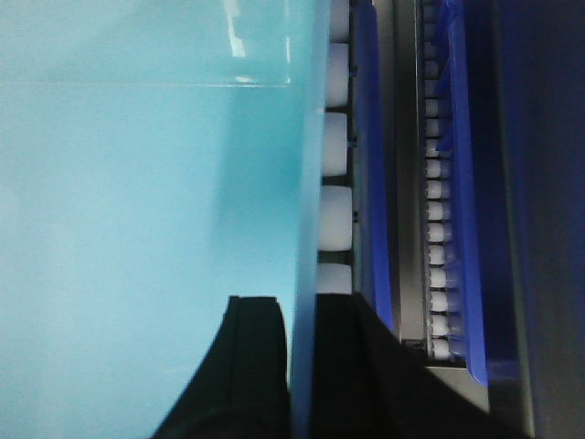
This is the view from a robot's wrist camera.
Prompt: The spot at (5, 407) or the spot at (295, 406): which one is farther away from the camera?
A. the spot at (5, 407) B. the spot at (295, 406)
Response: A

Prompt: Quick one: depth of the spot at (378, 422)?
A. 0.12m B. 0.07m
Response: B

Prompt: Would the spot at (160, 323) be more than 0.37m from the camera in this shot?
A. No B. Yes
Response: A

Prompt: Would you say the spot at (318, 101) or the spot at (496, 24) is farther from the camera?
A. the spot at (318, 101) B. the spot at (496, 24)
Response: B

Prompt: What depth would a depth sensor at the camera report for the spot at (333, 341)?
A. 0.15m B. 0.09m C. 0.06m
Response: B

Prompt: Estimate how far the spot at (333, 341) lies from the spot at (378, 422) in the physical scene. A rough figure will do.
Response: 0.02m

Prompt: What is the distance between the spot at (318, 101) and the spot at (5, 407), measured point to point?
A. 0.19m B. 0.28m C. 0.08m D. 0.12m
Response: A

